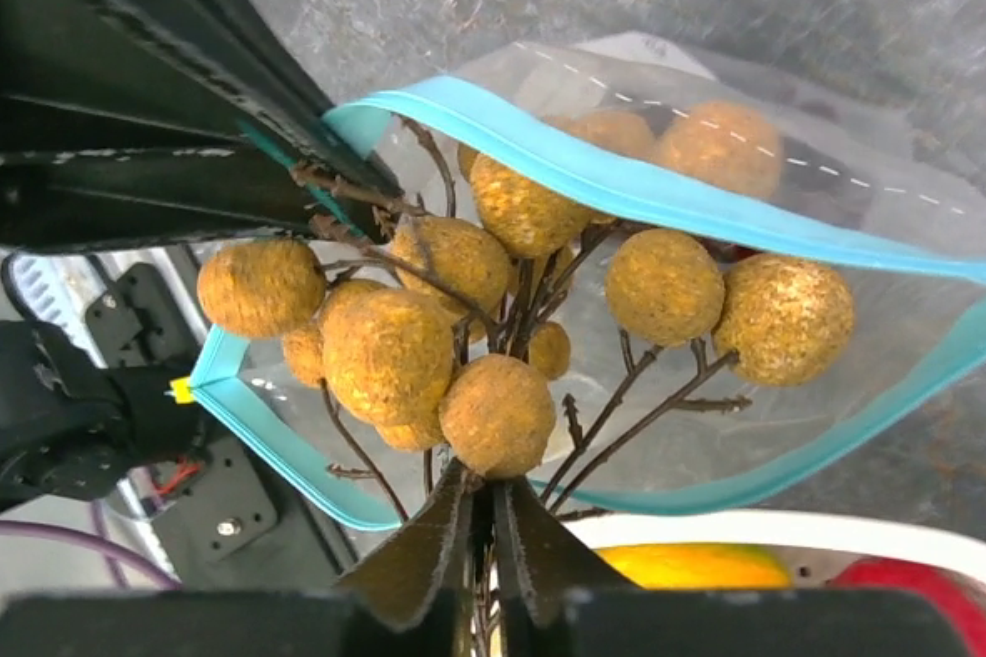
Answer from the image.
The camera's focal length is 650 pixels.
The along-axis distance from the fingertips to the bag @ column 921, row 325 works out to 5.0 inches.
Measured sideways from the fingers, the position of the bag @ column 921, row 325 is 7.8 inches right.
